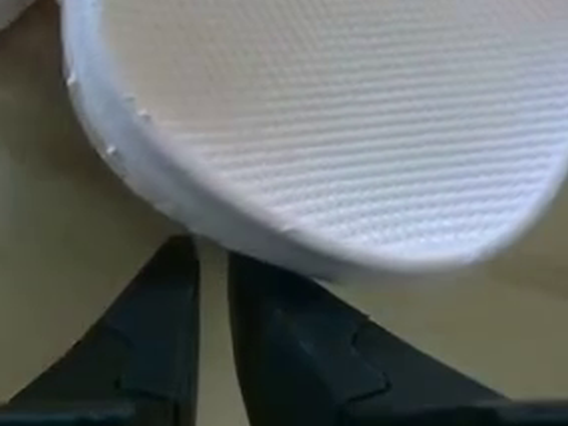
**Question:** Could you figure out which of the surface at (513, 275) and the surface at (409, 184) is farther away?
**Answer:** The surface at (513, 275).

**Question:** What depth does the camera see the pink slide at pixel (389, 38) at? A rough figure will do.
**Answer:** ~3 inches.

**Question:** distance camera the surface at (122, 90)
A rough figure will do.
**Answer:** ~3 inches.

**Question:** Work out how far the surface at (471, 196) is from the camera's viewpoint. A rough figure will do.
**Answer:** ~4 inches.

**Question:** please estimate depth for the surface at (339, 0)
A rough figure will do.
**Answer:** ~3 inches.

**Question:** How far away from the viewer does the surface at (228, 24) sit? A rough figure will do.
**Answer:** ~3 inches.

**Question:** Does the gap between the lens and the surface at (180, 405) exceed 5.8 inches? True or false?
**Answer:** False.

